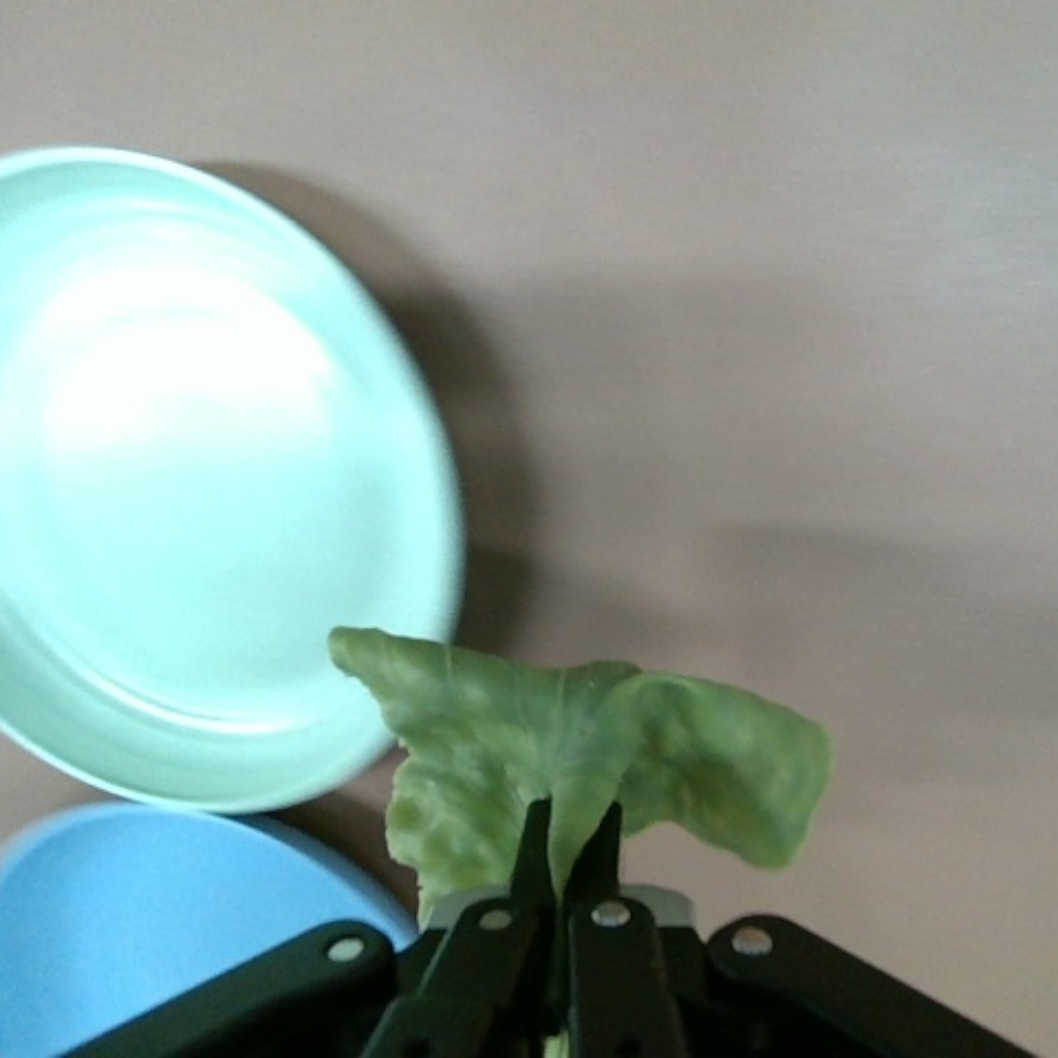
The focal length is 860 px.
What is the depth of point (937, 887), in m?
0.259
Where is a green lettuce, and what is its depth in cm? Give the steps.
Location: (583, 752)
Endpoints: (399, 767), (810, 821)
Apparent size = √((810 - 399)² + (821 - 767)²) = 415 px
Real size ≈ 7.9 cm
Depth = focal length · real size / apparent size = 860 · 7.9 / 415 = 16.4 cm
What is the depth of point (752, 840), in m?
0.160
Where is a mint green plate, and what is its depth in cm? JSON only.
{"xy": [164, 463], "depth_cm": 26.1}
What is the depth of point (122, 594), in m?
0.277
